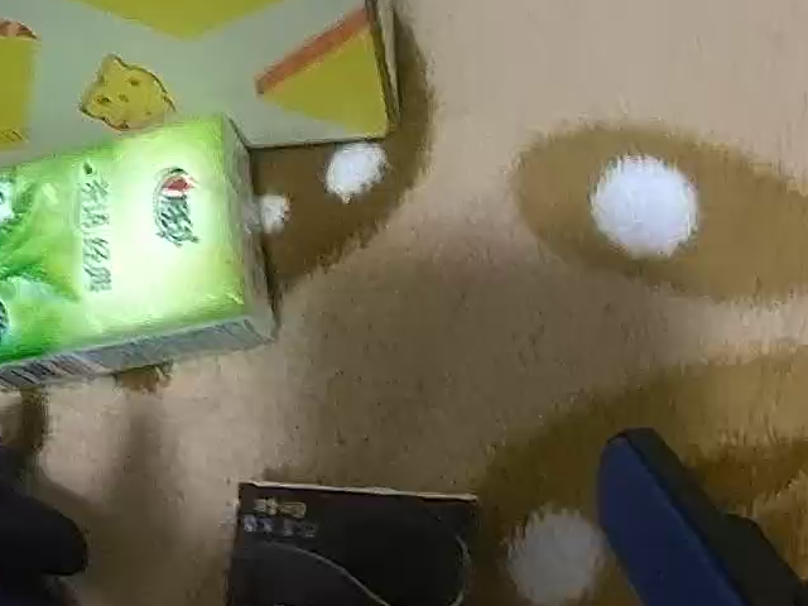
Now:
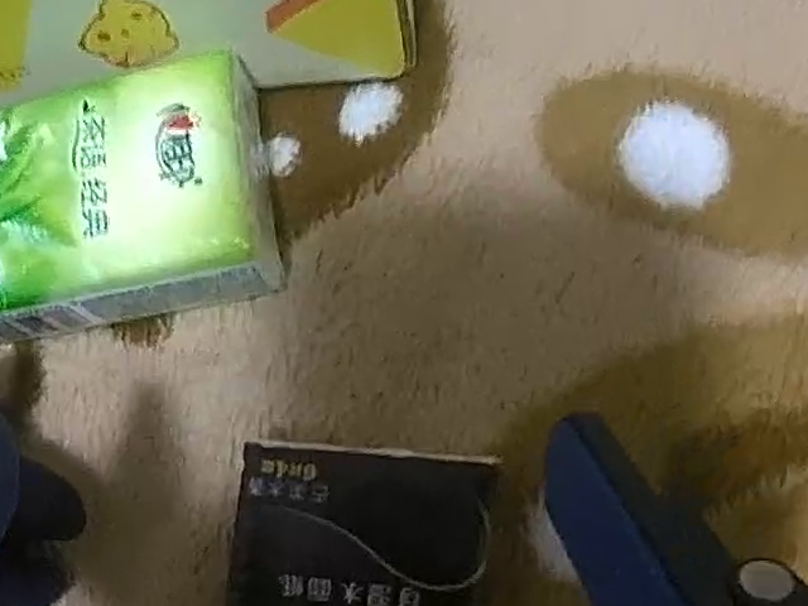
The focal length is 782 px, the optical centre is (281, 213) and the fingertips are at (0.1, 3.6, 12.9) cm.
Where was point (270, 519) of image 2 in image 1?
[264, 553]
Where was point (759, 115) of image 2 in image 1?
[727, 165]
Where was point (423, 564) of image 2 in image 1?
[407, 594]
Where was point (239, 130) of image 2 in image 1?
[232, 190]
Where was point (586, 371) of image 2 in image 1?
[561, 414]
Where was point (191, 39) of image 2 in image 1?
[186, 104]
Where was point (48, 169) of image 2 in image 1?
[52, 228]
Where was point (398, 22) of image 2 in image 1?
[380, 85]
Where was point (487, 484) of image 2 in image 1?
[467, 519]
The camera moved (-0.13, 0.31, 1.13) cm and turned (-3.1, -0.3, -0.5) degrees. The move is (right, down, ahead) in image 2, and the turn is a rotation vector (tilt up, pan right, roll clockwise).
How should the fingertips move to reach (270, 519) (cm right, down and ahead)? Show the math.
In image 1: (264, 553)
Lens distortion: too large to triangulate
Estimated depth ≈ 13.2 cm
Right of the camera ≈ -0.2 cm
Down from the camera ≈ 5.5 cm
Offset = (right, down, depth) − fingertips = (-0.2, 5.5, 13.2) − (0.1, 3.6, 12.9) = (-0.3, 1.9, 0.3) cm
If I closed now, would that point be between the fingertips? no
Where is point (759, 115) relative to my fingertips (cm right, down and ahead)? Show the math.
In image 1: (727, 165)
Lens distortion: too large to triangulate
Estimated depth ≈ 16.1 cm
Right of the camera ≈ 11.5 cm
Down from the camera ≈ -2.4 cm
Offset = (right, down, depth) − fingertips = (11.5, -2.4, 16.1) − (0.1, 3.6, 12.9) = (11.4, -6.0, 3.2) cm
If I closed now, would that point be between the fingertips? no
